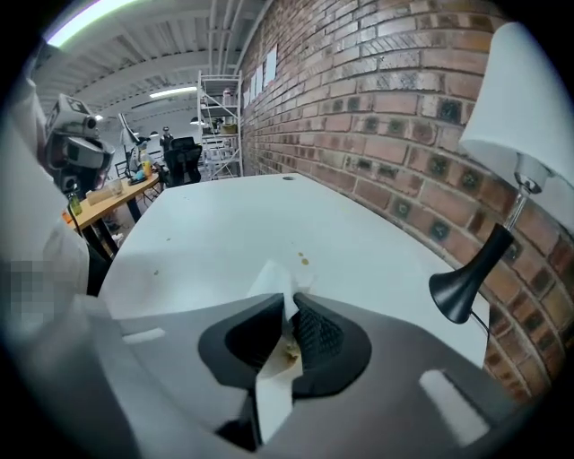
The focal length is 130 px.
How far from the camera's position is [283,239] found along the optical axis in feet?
0.743

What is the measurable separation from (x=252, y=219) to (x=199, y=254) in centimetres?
12.3

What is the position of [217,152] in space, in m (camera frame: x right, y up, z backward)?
(-1.163, 1.228, -1.899)

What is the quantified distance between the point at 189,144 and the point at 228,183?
1.637 meters

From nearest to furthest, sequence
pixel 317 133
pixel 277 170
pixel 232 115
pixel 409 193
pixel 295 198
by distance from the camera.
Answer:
pixel 409 193
pixel 295 198
pixel 317 133
pixel 277 170
pixel 232 115

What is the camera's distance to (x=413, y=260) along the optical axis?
0.635 feet

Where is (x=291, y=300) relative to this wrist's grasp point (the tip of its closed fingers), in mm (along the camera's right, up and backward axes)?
(9, -5, 7)

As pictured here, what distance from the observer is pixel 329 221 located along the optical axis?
0.926 feet

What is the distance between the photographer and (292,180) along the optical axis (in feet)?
1.725

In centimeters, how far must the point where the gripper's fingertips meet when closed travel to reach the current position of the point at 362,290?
11.4

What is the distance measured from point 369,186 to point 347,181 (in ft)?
0.274

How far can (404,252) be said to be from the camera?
211 mm

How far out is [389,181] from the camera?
11.04 inches

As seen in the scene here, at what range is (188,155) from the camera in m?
1.429

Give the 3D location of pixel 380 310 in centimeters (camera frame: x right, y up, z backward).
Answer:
(10.9, -9.8, -12.7)

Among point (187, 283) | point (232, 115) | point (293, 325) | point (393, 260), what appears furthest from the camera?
point (232, 115)

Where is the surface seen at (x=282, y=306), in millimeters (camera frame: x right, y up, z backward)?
(-5, -62, -99)

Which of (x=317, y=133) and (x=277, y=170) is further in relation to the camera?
(x=277, y=170)

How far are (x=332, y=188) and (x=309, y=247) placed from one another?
1.097ft

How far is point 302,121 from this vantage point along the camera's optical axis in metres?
0.518

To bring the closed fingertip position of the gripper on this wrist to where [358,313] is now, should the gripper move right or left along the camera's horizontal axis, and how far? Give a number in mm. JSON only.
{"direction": "right", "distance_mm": 49}

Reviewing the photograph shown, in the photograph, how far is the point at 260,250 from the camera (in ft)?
0.661

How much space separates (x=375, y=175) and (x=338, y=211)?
0.144 meters

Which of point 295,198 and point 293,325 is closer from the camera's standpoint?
point 293,325

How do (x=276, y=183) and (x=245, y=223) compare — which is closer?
(x=245, y=223)

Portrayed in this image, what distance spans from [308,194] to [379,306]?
1.113ft

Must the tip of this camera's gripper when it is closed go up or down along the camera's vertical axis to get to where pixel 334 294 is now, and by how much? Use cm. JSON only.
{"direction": "down", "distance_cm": 2.6}
